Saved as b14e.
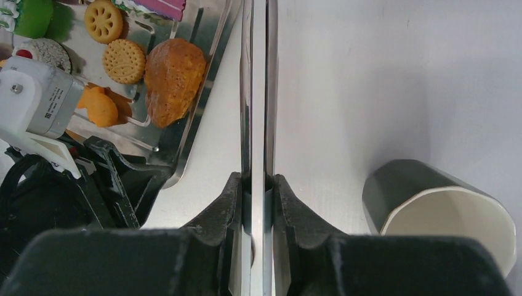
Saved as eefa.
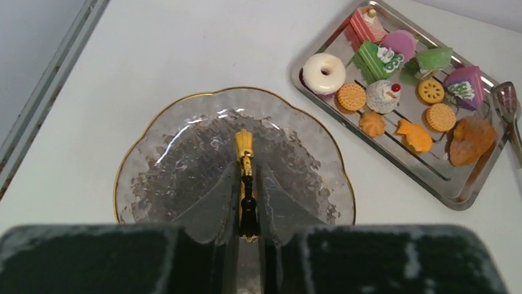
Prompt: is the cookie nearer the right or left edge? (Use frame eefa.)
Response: right

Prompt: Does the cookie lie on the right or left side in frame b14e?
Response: left

